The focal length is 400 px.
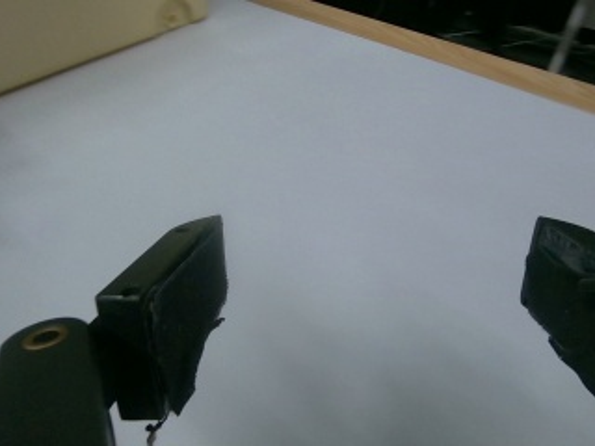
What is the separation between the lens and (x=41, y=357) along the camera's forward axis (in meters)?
0.06

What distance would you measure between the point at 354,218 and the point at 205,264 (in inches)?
6.92

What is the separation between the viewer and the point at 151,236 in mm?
250

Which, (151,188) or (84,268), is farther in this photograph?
(151,188)

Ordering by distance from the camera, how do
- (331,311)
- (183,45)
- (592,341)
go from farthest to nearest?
(183,45)
(331,311)
(592,341)

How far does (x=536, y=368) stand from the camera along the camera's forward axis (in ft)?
0.59

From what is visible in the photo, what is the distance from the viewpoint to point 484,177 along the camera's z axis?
271 mm

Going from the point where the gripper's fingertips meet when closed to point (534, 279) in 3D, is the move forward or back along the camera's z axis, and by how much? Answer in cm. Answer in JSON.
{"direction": "back", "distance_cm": 2.2}

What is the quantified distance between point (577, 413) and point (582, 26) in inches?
64.82

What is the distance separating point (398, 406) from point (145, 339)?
0.14 metres

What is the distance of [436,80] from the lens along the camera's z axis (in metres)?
0.36

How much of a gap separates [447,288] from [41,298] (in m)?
0.22

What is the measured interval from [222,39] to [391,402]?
0.40 m

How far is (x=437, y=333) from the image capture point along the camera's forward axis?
0.644 ft

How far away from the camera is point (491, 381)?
0.586ft

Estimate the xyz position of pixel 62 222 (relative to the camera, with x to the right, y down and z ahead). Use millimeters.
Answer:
(-145, -1, 263)

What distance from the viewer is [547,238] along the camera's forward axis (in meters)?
0.09

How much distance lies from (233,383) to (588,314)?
0.15 m

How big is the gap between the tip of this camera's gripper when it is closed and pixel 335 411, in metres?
0.10

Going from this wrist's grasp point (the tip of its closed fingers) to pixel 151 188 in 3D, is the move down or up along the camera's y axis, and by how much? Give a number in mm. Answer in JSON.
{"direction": "up", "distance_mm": 32}

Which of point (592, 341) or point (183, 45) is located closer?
point (592, 341)

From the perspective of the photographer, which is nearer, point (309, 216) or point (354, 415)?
point (354, 415)

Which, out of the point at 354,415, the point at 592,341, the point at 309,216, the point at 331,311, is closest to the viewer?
the point at 592,341

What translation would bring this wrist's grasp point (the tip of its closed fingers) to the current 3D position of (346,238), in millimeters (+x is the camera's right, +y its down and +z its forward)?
(11, 1, 130)

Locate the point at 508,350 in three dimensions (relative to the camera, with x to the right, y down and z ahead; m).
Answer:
(0.103, 0.062, 0.188)

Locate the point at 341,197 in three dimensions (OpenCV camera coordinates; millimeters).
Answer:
(29, -17, 265)

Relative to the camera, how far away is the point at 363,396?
179 millimetres
